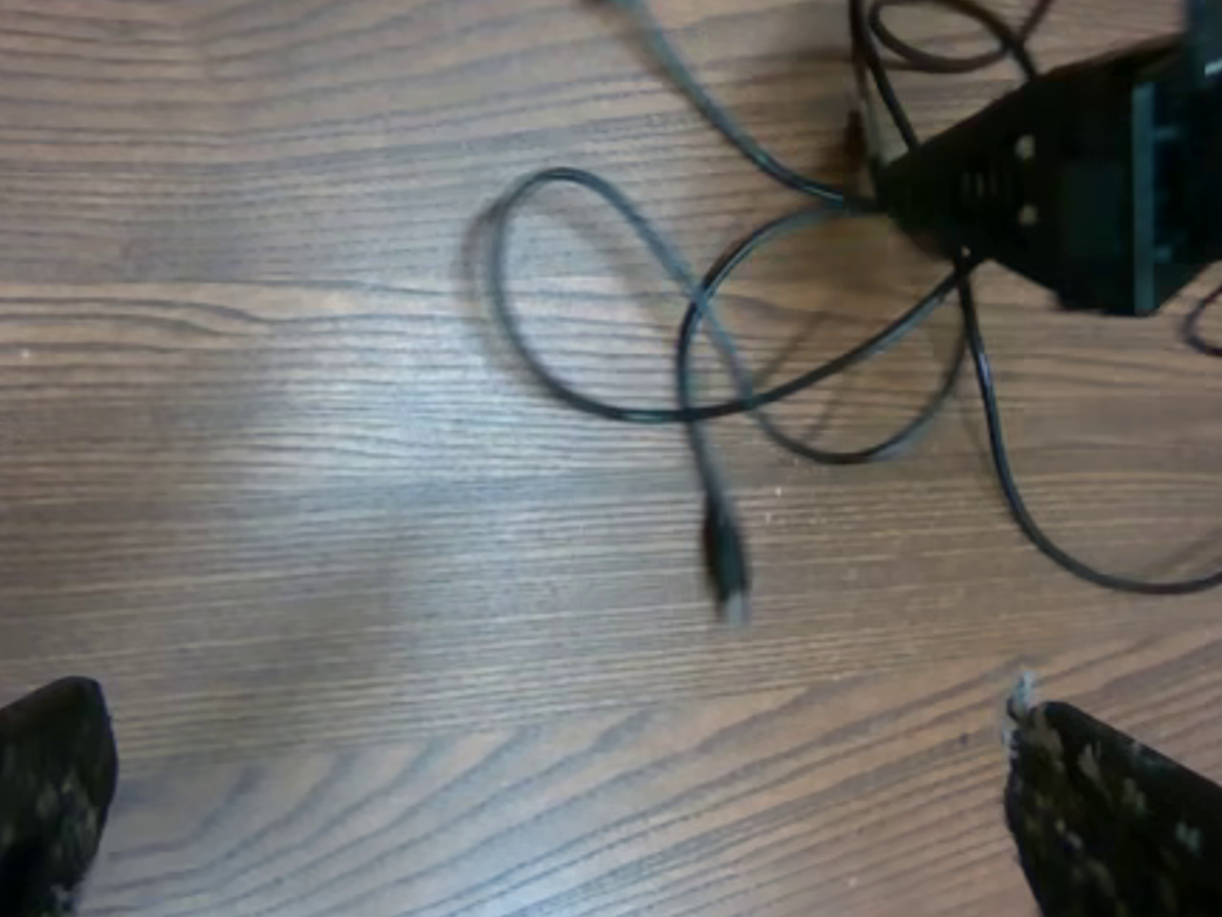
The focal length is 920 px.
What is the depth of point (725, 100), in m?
0.370
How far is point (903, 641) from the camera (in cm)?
38.5
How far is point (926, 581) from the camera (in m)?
0.389
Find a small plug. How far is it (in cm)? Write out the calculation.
Position in the image: (725, 550)
Opposite edges: (716, 501), (736, 623)
Size in the image = √((736 − 716)² + (623 − 501)²) = 124 px
Physical size ≈ 4.9 cm
Depth = focal length × physical size / size in the image = 920 × 4.9 / 124 = 36.4 cm
